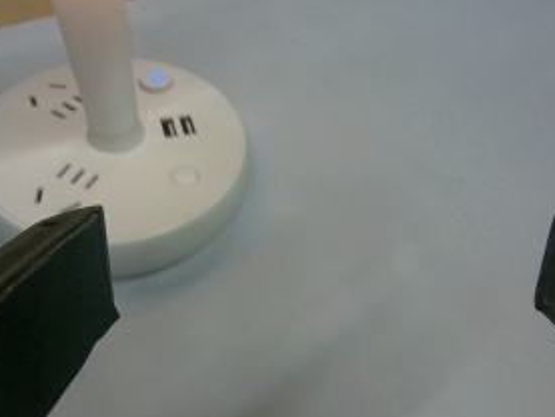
Depth reading at the lit blue button?
roughly 0.216 metres
distance camera the upright white stem
roughly 0.149 metres
How far away from the viewer does the plain round button sit?
roughly 0.185 metres
